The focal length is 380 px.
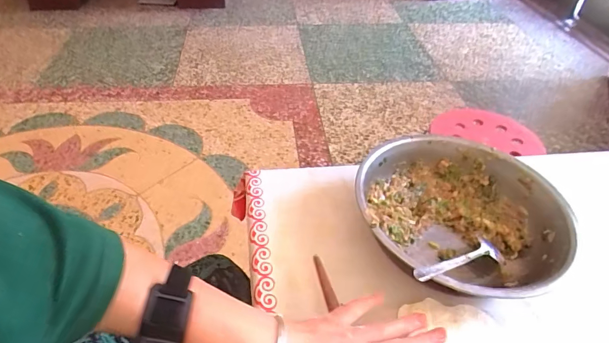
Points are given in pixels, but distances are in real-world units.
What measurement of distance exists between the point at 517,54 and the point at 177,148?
195.2cm

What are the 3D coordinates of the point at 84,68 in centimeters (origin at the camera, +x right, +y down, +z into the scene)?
(-113.0, -53.2, 183.5)

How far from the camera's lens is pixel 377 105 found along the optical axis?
1843 millimetres

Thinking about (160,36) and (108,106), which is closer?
(108,106)

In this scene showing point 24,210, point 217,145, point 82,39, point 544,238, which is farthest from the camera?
point 82,39

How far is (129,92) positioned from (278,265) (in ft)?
5.051

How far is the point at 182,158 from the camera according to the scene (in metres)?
1.443

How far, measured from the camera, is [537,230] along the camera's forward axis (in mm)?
510

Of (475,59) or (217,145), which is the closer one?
(217,145)

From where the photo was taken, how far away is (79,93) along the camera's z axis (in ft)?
5.479

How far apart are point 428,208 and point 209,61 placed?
165.7 cm

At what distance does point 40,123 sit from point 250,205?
4.764ft

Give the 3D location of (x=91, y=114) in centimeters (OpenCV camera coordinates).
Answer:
(-94.6, -25.5, 159.6)

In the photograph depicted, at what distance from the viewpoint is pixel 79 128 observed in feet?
4.905

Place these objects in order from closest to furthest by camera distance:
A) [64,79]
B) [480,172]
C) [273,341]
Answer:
[273,341] → [480,172] → [64,79]

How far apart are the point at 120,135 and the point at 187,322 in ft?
4.659

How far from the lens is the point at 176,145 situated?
58.85 inches

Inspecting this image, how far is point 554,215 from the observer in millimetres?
491

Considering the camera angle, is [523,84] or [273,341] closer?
[273,341]

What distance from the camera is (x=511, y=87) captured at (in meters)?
2.021

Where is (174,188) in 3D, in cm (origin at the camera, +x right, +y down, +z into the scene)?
(-47.6, 6.3, 135.3)

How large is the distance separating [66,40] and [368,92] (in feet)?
5.588

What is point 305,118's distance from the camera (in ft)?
5.518
